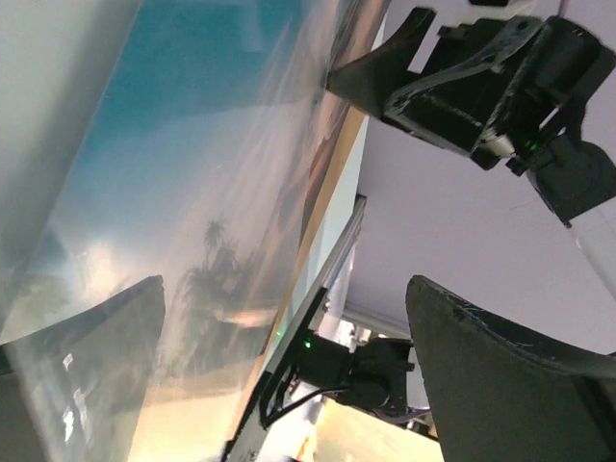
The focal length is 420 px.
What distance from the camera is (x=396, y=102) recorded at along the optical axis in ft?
0.905

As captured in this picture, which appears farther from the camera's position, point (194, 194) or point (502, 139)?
point (502, 139)

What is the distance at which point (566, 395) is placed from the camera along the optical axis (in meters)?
0.065

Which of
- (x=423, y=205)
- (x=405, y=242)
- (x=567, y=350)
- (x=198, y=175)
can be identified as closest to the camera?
(x=567, y=350)

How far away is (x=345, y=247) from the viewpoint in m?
0.670

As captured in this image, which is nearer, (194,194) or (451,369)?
(451,369)

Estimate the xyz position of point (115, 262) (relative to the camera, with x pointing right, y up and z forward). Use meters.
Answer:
(-0.075, -0.012, 0.158)

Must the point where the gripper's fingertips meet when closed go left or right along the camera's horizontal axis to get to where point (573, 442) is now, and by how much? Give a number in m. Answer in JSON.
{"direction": "right", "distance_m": 0.049}

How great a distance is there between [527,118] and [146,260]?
357mm

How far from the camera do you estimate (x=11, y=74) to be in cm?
10.2

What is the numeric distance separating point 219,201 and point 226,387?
0.173 m

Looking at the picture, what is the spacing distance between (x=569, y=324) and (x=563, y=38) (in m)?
0.576

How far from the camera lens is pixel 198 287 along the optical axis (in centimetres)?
23.2

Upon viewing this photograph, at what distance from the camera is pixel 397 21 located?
54.4 centimetres

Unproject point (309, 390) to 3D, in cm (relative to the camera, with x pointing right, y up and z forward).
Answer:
(0.1, -23.9, 62.1)

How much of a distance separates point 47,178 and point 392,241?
0.707 metres

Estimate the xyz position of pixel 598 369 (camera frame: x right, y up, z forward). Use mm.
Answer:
(45, -21, 65)

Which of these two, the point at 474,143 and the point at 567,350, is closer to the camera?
the point at 567,350

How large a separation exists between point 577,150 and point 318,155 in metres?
0.228

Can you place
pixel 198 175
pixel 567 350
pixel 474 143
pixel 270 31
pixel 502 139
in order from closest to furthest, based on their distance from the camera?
pixel 567 350 → pixel 198 175 → pixel 270 31 → pixel 474 143 → pixel 502 139

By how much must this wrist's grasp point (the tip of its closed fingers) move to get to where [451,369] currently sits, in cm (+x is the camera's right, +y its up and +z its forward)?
(4.6, -1.7, -4.0)

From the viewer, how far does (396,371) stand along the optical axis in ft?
1.600

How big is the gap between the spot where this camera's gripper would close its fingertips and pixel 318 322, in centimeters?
47.4

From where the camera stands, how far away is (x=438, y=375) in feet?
0.387

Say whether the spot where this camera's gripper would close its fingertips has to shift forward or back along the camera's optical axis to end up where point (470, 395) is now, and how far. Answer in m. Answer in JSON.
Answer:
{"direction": "back", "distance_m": 0.051}

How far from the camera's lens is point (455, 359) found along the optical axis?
10.6cm

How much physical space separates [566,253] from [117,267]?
2.316 feet
